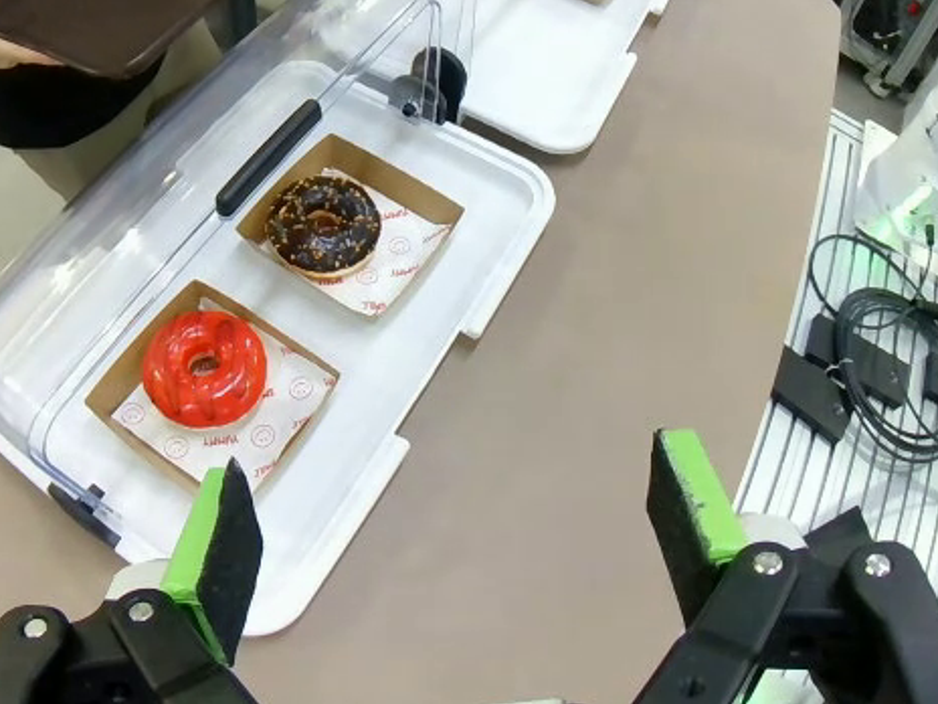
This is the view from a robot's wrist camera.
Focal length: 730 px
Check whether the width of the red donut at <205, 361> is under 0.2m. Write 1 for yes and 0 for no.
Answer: 1
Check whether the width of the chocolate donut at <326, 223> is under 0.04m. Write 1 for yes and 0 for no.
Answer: 0
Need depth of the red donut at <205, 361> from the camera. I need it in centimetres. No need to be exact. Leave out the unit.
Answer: 52
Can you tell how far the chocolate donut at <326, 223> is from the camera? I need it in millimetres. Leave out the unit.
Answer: 595
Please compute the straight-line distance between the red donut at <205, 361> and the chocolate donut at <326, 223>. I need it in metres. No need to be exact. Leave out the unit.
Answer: 0.15
